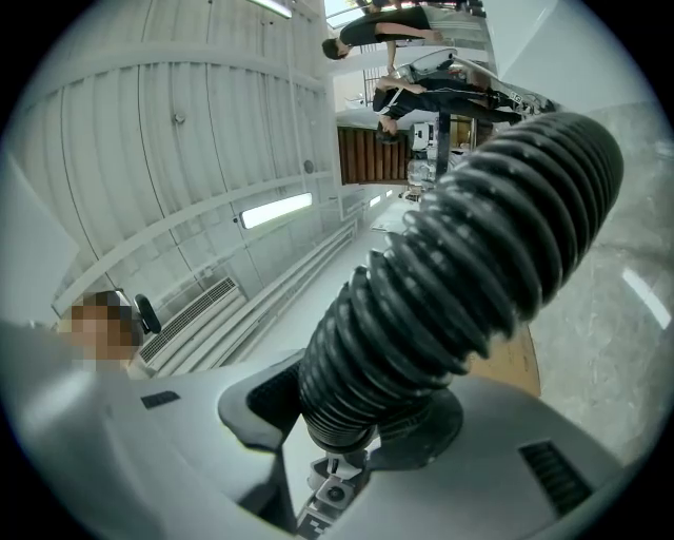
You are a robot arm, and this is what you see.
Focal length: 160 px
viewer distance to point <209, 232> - 139.1 cm
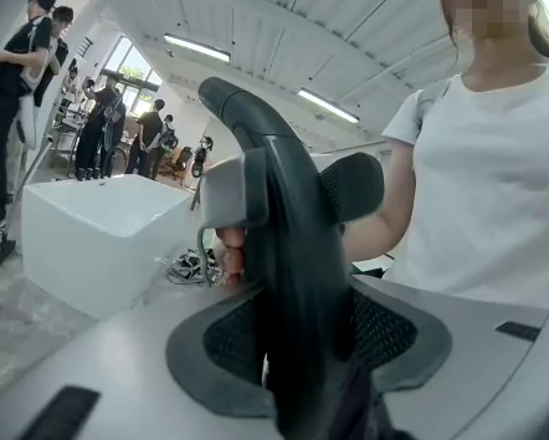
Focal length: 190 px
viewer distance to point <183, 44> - 199.7 cm
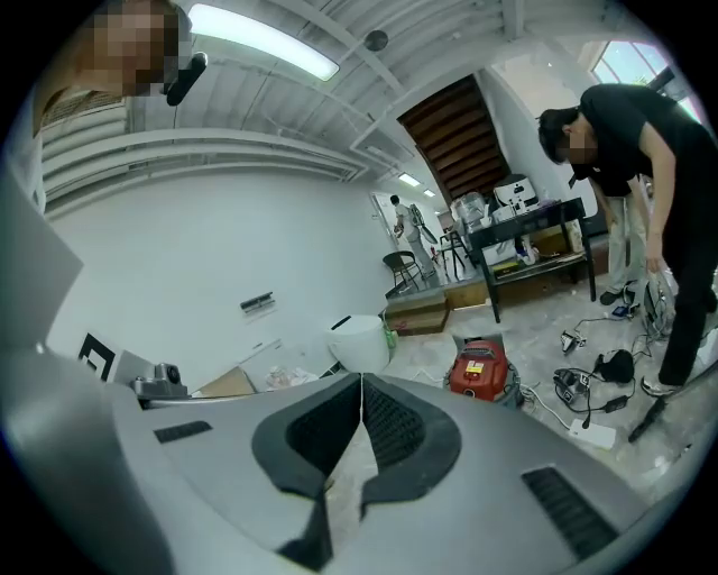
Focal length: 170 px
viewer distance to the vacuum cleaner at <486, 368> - 50.7 cm
